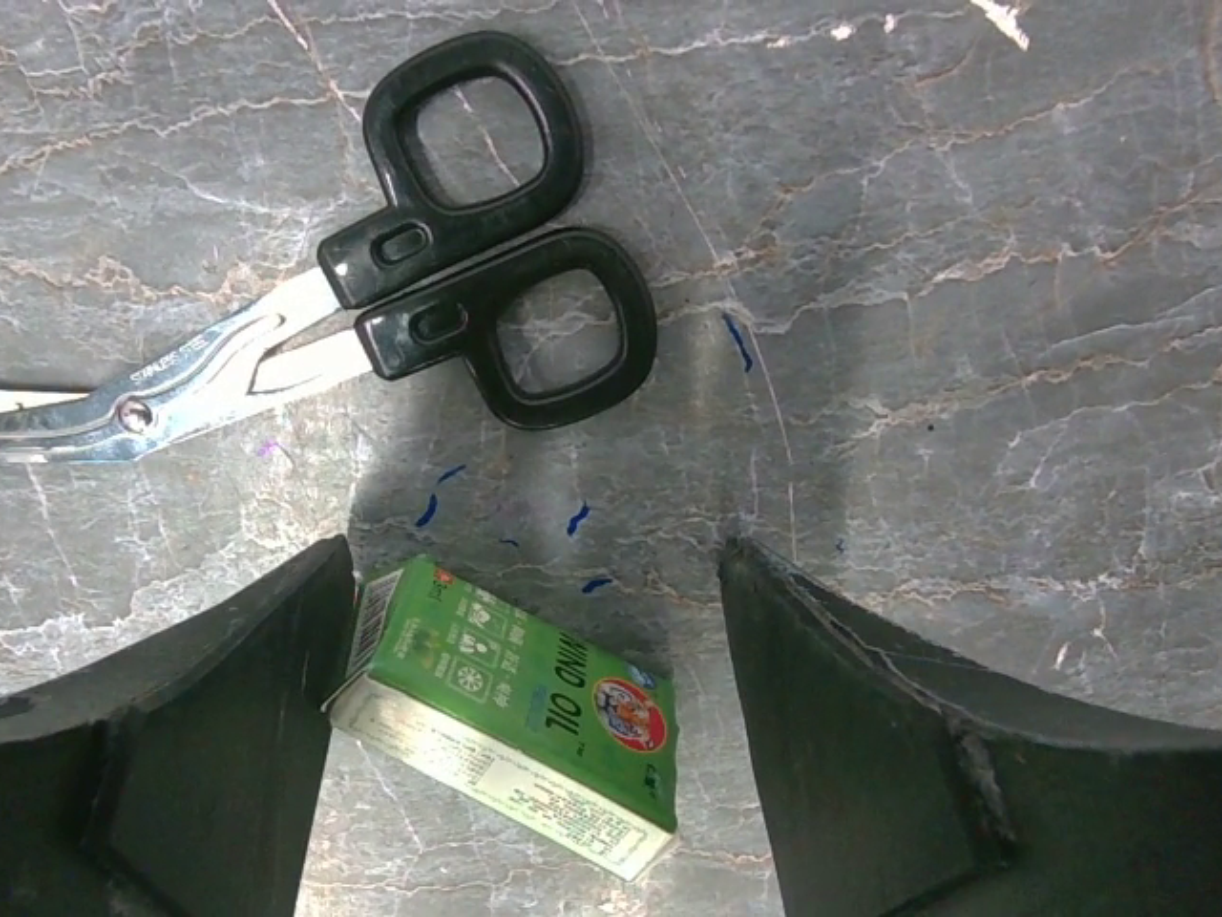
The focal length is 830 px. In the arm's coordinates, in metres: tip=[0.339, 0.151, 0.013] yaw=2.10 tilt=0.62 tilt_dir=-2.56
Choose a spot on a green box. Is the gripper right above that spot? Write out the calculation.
Green box: pixel (516, 715)
Where the gripper would land: (536, 544)
Offset right in the image ≈ -0.002 m
Offset up in the image ≈ -0.017 m
Image right, in the arm's axes = (cos(yaw), sin(yaw)) = (cos(2.10), sin(2.10)) = (-0.505, 0.863)
Image up, in the arm's axes = (-sin(yaw), cos(yaw)) = (-0.863, -0.505)
Move = offset right · image right + offset up · image up = -0.002 · (-0.505, 0.863) + (-0.017) · (-0.863, -0.505) = (0.016, 0.007) m
New position = tip + move = (0.339, 0.151) + (0.016, 0.007) = (0.355, 0.158) m
Length of the move = √(0.016² + 0.007²) = 0.017 m
Lined up (within 0.02 m)? 0.017 < 0.02, so yes
